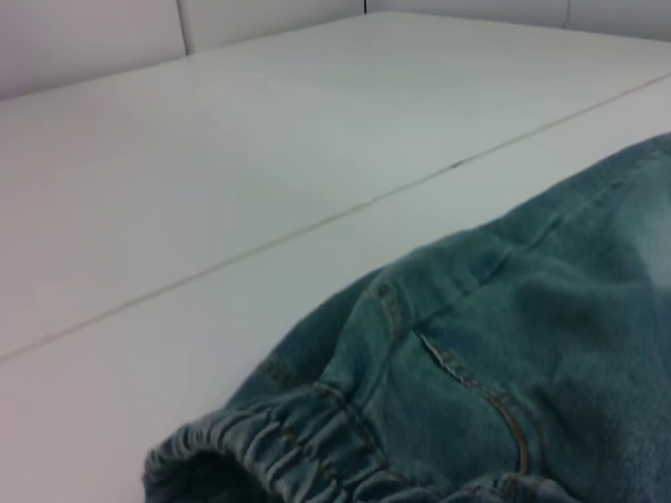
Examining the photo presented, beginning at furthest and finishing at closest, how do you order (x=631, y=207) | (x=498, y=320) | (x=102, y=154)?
(x=102, y=154)
(x=631, y=207)
(x=498, y=320)

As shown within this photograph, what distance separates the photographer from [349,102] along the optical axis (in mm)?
744

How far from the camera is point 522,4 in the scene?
1052 mm

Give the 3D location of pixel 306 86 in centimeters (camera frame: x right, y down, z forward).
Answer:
(-3.5, -20.0, 81.7)

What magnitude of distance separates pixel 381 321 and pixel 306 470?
93 millimetres

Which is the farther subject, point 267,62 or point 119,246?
point 267,62

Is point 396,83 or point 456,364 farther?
point 396,83

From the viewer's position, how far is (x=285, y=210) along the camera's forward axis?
1.641 feet

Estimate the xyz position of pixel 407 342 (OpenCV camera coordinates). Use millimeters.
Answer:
(33, 42, 311)

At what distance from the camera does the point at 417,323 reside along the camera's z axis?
1.058 ft

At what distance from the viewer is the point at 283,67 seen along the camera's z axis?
91.0cm

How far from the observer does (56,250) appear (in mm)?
468

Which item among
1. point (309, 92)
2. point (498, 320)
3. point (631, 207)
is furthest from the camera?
point (309, 92)

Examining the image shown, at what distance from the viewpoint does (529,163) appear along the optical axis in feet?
1.798

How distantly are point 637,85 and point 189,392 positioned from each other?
60.1 cm

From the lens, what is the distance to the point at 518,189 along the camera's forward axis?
505 mm

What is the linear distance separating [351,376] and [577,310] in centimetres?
11.3

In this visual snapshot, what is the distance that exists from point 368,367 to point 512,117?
17.05 inches

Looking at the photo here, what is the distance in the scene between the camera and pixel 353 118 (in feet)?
2.261

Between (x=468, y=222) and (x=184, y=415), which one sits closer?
(x=184, y=415)

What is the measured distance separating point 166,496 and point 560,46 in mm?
819

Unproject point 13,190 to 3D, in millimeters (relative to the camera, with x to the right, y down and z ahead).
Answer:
(-276, -53, 580)

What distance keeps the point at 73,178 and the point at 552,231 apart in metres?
0.412
